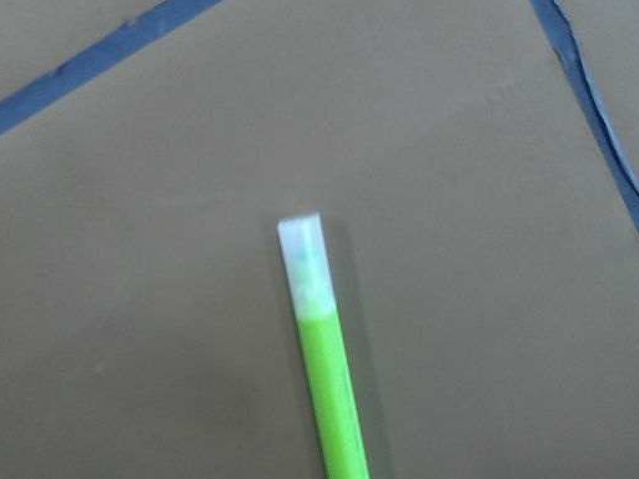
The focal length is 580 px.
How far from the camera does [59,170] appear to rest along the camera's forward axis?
0.713 ft

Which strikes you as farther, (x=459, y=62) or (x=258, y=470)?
(x=258, y=470)

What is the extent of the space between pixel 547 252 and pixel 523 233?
0.012 m

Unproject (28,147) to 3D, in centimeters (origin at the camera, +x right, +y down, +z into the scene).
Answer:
(-10.8, -3.4, 21.6)

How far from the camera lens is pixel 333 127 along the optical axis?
0.714ft

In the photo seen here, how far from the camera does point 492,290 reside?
0.228m

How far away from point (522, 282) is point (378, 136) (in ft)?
0.263

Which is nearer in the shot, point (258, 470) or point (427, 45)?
point (427, 45)

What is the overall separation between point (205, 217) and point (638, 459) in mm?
203

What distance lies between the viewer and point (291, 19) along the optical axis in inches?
8.35

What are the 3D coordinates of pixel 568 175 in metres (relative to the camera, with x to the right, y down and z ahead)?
(0.095, -0.024, 0.222)

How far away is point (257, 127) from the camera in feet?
0.712

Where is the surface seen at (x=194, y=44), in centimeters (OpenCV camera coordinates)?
(-4.5, -7.1, 21.2)

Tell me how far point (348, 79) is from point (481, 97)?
0.162 ft

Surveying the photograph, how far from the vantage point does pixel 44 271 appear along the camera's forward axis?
0.222 meters

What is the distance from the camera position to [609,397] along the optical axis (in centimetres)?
23.5

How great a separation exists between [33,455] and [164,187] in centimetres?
12.4

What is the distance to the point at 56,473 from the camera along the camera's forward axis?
0.770ft

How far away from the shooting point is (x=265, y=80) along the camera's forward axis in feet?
0.705

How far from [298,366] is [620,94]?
0.160 meters
